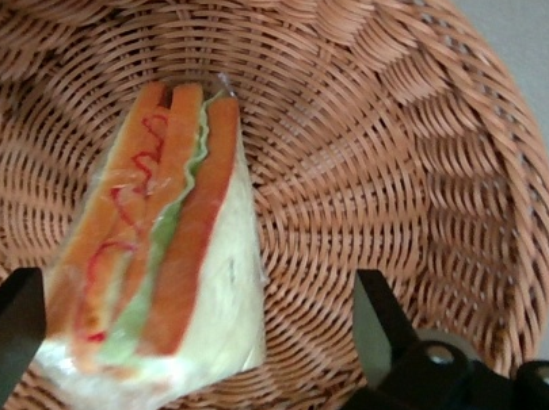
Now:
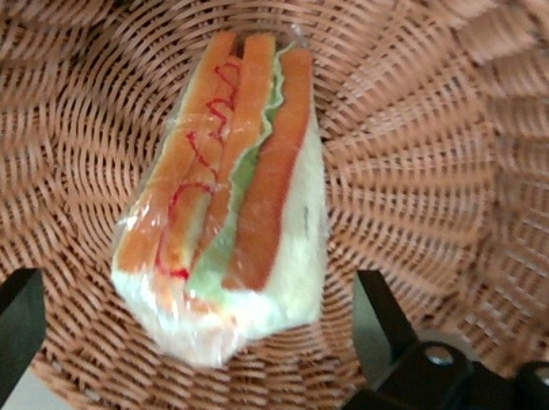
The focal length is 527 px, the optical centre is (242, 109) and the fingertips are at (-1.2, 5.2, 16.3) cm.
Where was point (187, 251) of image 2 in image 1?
[105, 313]
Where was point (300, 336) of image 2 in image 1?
[250, 379]
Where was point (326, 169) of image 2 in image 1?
[260, 215]
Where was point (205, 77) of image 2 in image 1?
[132, 131]
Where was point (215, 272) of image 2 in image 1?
[130, 337]
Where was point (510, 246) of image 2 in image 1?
[444, 280]
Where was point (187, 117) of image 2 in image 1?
[111, 172]
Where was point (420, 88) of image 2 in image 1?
[348, 131]
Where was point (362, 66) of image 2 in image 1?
[290, 112]
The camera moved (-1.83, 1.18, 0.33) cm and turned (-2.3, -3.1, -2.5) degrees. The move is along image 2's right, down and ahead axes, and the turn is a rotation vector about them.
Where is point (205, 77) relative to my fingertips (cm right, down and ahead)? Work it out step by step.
Match in image 1: (132, 131)
Lens distortion: small
With the camera's turn undone = (132, 131) rotated by (2.3, 3.1, 2.5) degrees = (161, 106)
Shift in x = 161 − 205 = -44 px
Pixels from centre = 161 − 242 = -81 px
Depth = (focal length × move right − pixels from centre × move ahead) ÷ shift = (527 × (-1.83) − (-81) × 0.33) ÷ (-44) = (-964.41 − (-26.73)) ÷ (-44) = -937.68 ÷ (-44) = 21.3 cm
Right of the camera = (x − centre x) × depth ÷ focal length = (205 − 242) × 21.3 ÷ 527 = -1.5 cm
Down from the camera = (y − centre y) × depth ÷ focal length = (77 − 109) × 21.3 ÷ 527 = -1.3 cm
From the fingertips = (right, down, depth) − fingertips = (-1.5, -1.3, 21.3) − (-1.2, 5.2, 16.3) = (-0.3, -6.5, 5.0) cm
Between the fingers? no
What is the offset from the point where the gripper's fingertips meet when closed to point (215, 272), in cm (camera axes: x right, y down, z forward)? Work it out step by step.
Match in image 1: (130, 337)
Lens distortion: small
With the camera's turn undone = (130, 337) rotated by (2.3, 3.1, 2.5) degrees = (152, 306)
Shift in x = 152 − 215 = -63 px
Pixels from centre = 152 − 242 = -90 px
Depth = (focal length × move right − pixels from centre × move ahead) ÷ shift = (527 × (-1.83) − (-90) × 0.33) ÷ (-63) = (-964.41 − (-29.7)) ÷ (-63) = -934.71 ÷ (-63) = 14.8 cm
Right of the camera = (x − centre x) × depth ÷ focal length = (215 − 242) × 14.8 ÷ 527 = -0.8 cm
Down from the camera = (y − centre y) × depth ÷ focal length = (272 − 109) × 14.8 ÷ 527 = 4.6 cm
From the fingertips = (right, down, depth) − fingertips = (-0.8, 4.6, 14.8) − (-1.2, 5.2, 16.3) = (0.4, -0.6, -1.5) cm
Between the fingers? yes
